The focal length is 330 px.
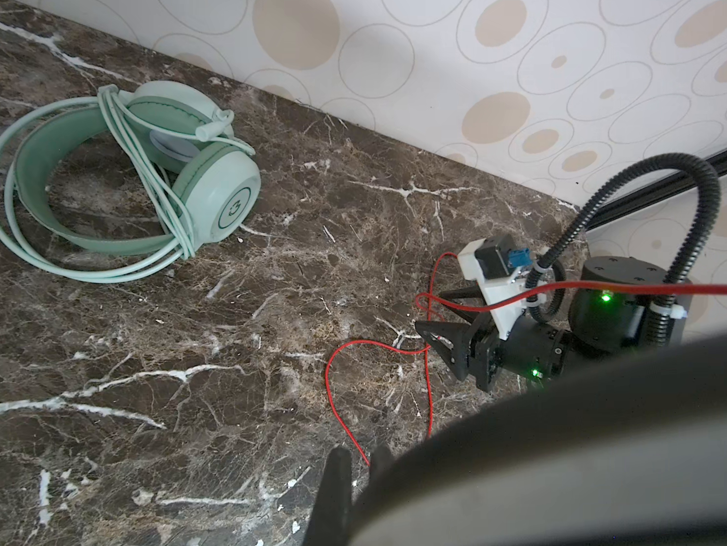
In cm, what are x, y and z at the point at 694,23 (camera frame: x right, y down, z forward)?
(40.1, -28.2, 41.1)

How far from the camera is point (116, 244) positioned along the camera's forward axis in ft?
0.967

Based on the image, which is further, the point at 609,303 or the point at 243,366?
the point at 243,366

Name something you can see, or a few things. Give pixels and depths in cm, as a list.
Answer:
- mint green headphones (218,198): 31.2 cm

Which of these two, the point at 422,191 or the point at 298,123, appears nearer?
the point at 298,123

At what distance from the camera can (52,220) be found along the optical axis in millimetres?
294

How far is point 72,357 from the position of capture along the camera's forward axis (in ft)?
0.985

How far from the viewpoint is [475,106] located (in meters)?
0.528

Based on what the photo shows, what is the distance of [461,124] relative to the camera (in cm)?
55.8

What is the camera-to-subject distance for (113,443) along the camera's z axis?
0.972ft

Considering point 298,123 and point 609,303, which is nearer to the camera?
point 609,303

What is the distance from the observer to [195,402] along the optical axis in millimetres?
334

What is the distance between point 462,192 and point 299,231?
330 mm

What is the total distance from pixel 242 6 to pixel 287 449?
1.554ft

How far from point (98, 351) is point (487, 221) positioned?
597 mm

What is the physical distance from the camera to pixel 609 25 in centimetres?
41.4

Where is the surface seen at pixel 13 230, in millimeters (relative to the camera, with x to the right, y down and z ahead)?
(-323, -37, 300)

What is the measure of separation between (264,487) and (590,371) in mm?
376
